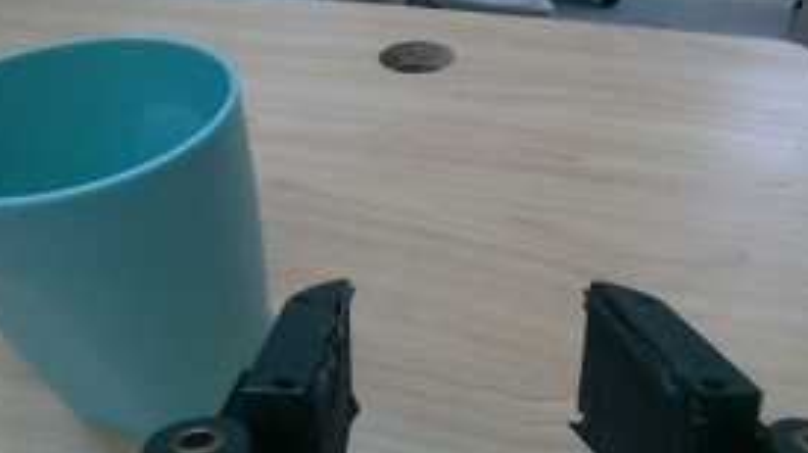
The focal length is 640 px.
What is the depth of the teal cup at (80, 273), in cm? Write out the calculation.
Actual size ≈ 11.4 cm
Endpoints: (43, 49), (106, 426)
Apparent size = √((106 - 43)² + (426 - 49)²) = 382 px
Distance from the camera = focal length · actual size / apparent size = 640 · 11.4 / 382 = 19.1 cm
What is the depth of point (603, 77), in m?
0.376
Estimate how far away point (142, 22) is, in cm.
46.4
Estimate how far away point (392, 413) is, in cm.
20.9
